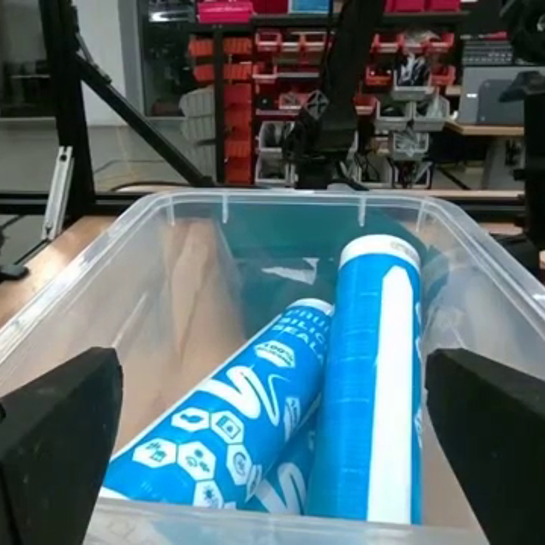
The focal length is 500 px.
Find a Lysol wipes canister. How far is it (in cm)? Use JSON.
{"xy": [199, 460], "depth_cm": 16.3}
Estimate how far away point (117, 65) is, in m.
4.856
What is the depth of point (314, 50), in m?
2.071
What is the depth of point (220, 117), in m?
2.594
